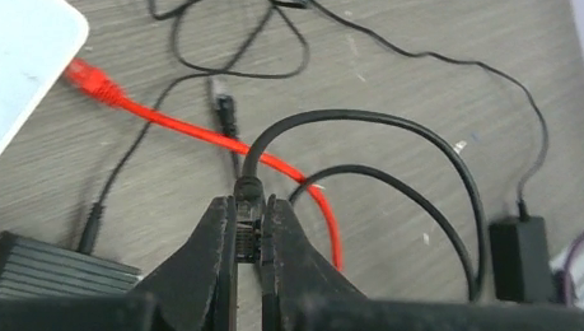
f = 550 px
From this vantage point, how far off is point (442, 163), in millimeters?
486 mm
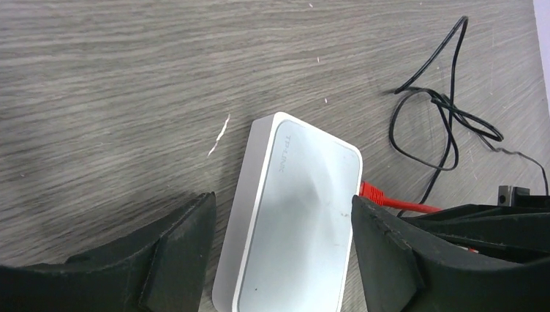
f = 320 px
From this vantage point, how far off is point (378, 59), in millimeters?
251 mm
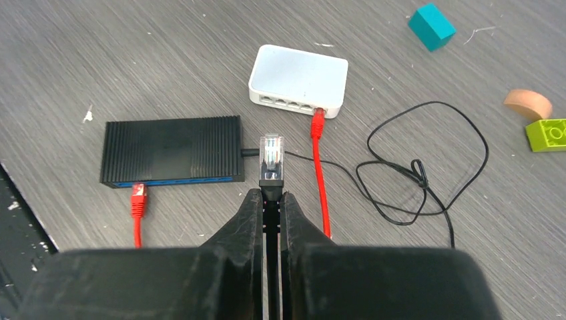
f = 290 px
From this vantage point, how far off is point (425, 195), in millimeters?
301 mm
